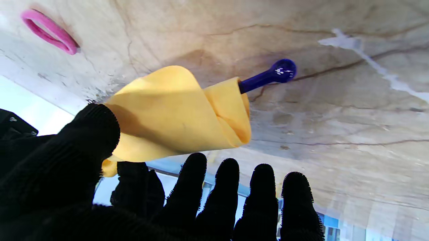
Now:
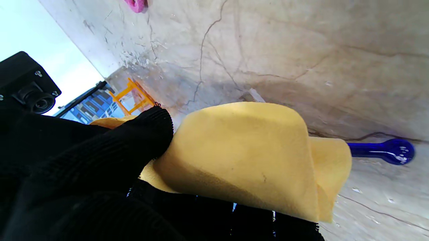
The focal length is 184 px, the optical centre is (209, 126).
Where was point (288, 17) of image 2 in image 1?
[166, 27]
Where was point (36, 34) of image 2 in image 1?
[0, 100]
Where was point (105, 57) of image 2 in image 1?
[71, 99]
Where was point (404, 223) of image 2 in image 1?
[328, 144]
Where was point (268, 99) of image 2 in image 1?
hidden
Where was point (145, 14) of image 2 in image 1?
[81, 53]
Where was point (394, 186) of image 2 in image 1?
[301, 119]
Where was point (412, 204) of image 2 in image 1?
[319, 127]
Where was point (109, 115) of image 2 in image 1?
hidden
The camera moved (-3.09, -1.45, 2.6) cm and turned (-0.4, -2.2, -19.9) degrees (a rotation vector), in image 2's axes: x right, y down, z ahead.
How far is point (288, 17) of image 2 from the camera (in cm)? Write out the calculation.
Same point in image 1: (166, 27)
Lens distortion: small
Corrected for the turn = (166, 27) rotated by (0.4, 2.2, 19.9) degrees = (209, 18)
Shift in x = 209 − 288 = -79 px
Pixels from centre = 209 − 209 = 0 px
Depth = (focal length × move right − pixels from centre × move ahead) / shift = (184 × (-3.09) − 0 × 2.6) / (-79) = (-568.56 − 0) / (-79) = -568.56 / (-79) = 7.2 cm
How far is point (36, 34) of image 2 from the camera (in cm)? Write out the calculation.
Same point in image 1: (0, 100)
Lens distortion: too large to triangulate
Depth ≈ 91.3 cm
